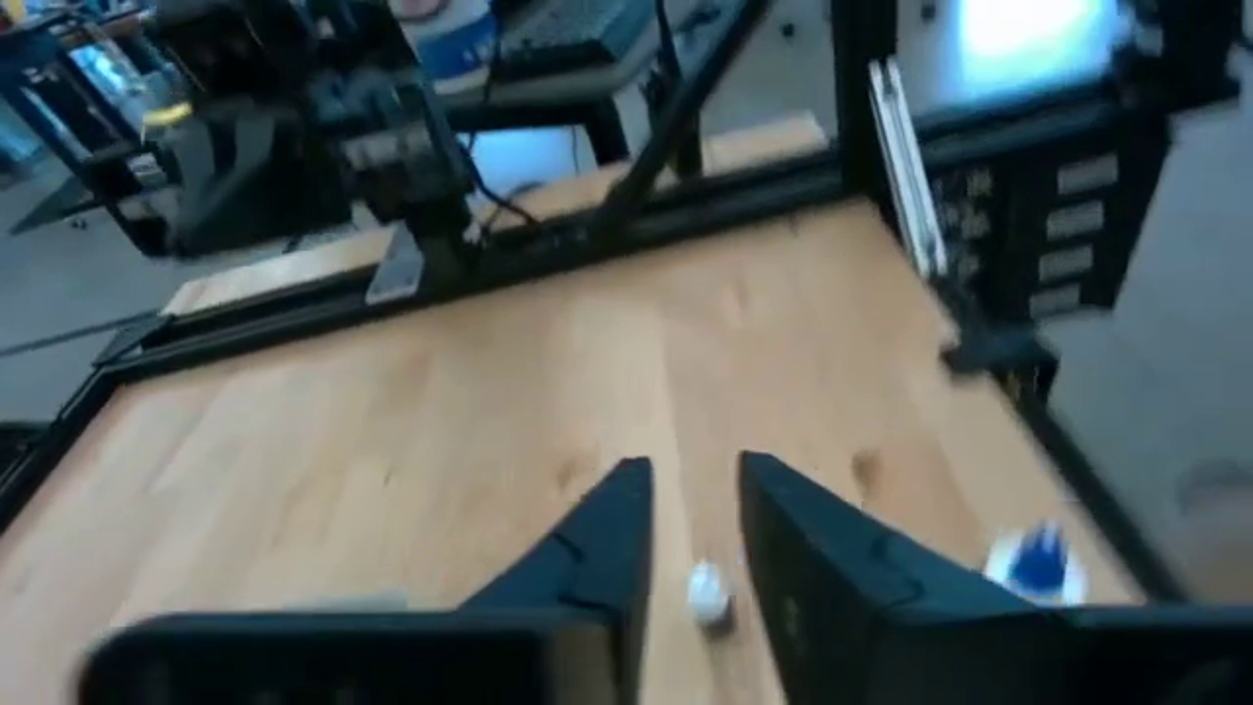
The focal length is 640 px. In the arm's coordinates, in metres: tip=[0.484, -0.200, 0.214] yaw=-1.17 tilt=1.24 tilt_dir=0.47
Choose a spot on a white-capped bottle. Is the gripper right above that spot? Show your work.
White-capped bottle: at (705, 596)
Spot straight below the gripper: below the picture
Gap right in the picture ≈ -0.013 m
Gap up in the picture ≈ 0.072 m
Picture right, in the arm's axes = (cos(yaw), sin(yaw)) = (cos(-1.17), sin(-1.17)) = (0.390, -0.921)
Picture up, in the arm's axes = (-sin(yaw), cos(yaw)) = (0.921, 0.390)
Move = gap right × picture right + gap up × picture up = -0.013 × (0.390, -0.921) + 0.072 × (0.921, 0.390) = (0.061, 0.040) m
Target = tip + move = (0.484, -0.200) + (0.061, 0.040) = (0.545, -0.160) m
Length of the move = √(0.061² + 0.040²) = 0.073 m
Lined up (within 0.02 m)? 0.073 ≥ 0.02, so no
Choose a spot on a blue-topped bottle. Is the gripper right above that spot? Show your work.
Blue-topped bottle: at (1032, 561)
Spot straight below the gripper: below the picture
Gap right in the picture ≈ 0.088 m
Gap up in the picture ≈ 0.031 m
Picture right, in the arm's axes = (cos(yaw), sin(yaw)) = (cos(-1.17), sin(-1.17)) = (0.390, -0.921)
Picture up, in the arm's axes = (-sin(yaw), cos(yaw)) = (0.921, 0.390)
Move = gap right × picture right + gap up × picture up = 0.088 × (0.390, -0.921) + 0.031 × (0.921, 0.390) = (0.063, -0.069) m
Target = tip + move = (0.484, -0.200) + (0.063, -0.069) = (0.547, -0.269) m
Length of the move = √(0.063² + (-0.069)²) = 0.093 m
Lined up (within 0.02 m)? 0.093 ≥ 0.02, so no
